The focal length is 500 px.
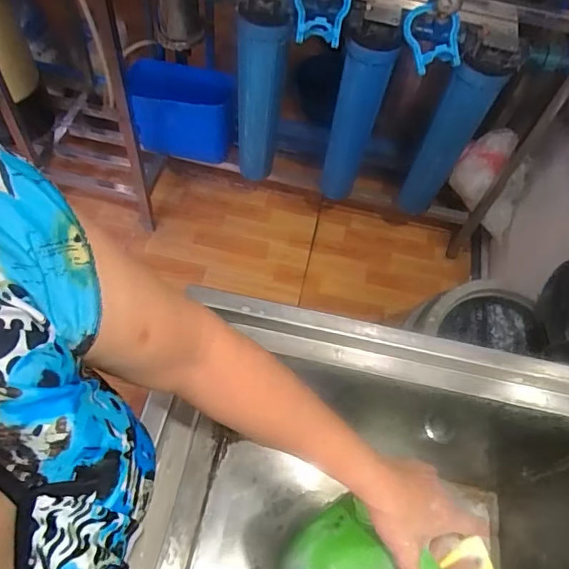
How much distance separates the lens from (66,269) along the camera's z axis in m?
0.25

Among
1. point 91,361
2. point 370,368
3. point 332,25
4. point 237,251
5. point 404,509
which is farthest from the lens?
point 237,251

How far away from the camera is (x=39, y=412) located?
23.6 cm

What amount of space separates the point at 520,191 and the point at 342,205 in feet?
2.10

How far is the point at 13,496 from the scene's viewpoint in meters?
0.23

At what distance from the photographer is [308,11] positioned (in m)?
1.06

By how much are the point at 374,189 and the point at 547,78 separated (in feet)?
2.03

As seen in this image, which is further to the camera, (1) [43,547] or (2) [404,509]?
(2) [404,509]

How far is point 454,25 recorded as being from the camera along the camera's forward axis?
1.05 meters

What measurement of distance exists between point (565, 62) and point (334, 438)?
3.533 ft

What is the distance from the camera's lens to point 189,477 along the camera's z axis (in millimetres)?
641

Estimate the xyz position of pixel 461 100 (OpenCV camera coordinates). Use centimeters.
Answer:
(41.7, -43.4, 117.4)

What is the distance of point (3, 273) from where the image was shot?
0.22 metres

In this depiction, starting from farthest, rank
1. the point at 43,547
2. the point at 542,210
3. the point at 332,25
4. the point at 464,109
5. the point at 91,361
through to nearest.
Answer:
the point at 542,210
the point at 464,109
the point at 332,25
the point at 91,361
the point at 43,547

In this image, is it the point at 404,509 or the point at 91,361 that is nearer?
the point at 91,361

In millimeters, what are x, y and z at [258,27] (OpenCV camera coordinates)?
(-59, -578, 1120)

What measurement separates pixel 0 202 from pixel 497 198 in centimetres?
164.6

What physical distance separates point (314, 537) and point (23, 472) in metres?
0.35

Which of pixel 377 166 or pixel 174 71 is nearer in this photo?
pixel 174 71

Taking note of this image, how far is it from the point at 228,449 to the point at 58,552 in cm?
69.7

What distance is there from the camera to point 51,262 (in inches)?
9.60

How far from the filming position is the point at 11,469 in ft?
0.73

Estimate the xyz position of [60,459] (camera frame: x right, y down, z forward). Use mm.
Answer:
(-111, 87, 247)
